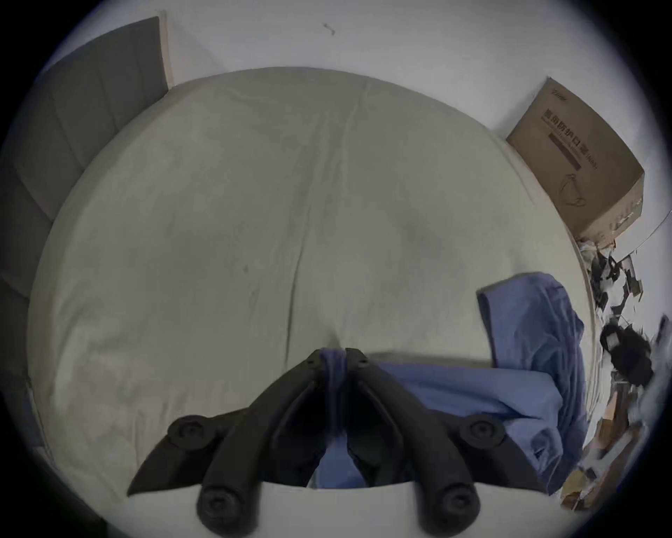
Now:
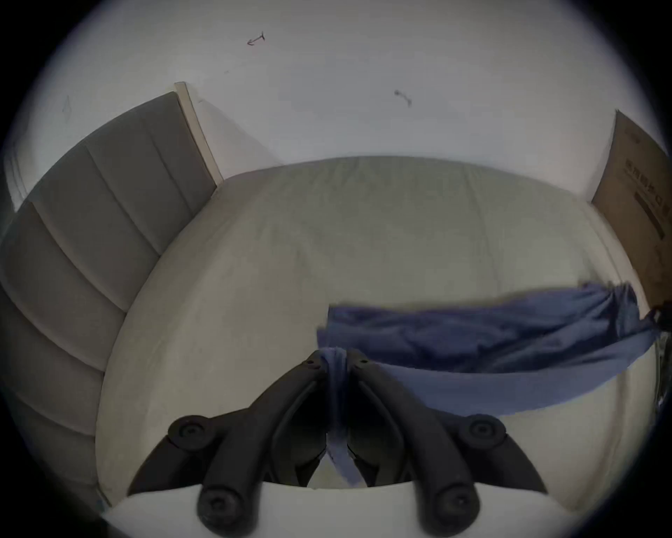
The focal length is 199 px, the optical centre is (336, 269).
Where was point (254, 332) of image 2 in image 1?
[195, 118]
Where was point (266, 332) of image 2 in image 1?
[203, 116]
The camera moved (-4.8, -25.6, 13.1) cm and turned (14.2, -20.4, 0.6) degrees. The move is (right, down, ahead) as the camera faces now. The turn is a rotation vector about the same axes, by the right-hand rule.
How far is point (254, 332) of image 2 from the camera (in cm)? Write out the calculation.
Match in image 1: (195, 118)
Lens distortion: too large to triangulate
Depth ≈ 20.7 cm
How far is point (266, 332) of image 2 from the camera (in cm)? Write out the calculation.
Match in image 1: (203, 116)
Lens distortion: too large to triangulate
Depth ≈ 20.5 cm
